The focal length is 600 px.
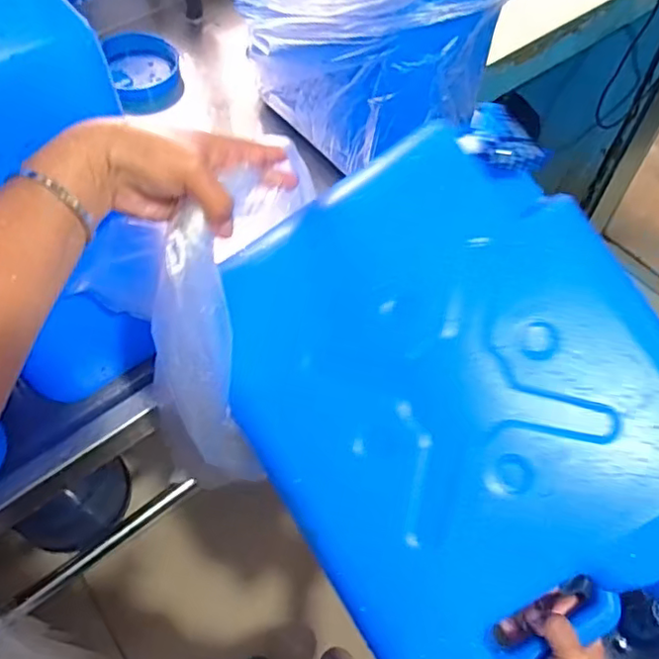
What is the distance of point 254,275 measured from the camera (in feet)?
1.559

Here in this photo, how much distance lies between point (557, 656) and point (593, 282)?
0.959ft

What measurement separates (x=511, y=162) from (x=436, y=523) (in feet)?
0.946

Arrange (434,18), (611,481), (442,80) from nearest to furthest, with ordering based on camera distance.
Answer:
(611,481) < (434,18) < (442,80)

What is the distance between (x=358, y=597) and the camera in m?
0.437

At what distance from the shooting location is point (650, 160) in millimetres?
2307

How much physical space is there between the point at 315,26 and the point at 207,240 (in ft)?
1.189

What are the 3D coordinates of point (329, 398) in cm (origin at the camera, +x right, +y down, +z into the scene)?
(0.0, 5.3, 45.5)

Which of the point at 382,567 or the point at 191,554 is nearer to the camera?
the point at 382,567

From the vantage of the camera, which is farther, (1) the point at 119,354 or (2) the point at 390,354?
(1) the point at 119,354

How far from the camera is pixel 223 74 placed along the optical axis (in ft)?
3.608

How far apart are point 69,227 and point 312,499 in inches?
9.92

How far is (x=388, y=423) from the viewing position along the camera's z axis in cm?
44.5

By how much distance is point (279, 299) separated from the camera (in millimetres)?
472

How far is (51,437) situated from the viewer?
1.948 feet

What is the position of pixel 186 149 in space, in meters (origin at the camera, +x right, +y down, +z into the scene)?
(-0.083, -0.105, 0.359)

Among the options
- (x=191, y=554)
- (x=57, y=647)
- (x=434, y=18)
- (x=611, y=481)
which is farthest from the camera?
(x=191, y=554)

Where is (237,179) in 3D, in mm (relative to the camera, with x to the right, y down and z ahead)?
(-62, -102, 415)

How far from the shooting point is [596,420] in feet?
1.374

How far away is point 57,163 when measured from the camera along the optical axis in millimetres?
344

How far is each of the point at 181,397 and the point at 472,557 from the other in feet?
0.783

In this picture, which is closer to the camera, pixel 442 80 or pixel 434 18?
pixel 434 18

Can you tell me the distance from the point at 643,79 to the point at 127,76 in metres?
1.280
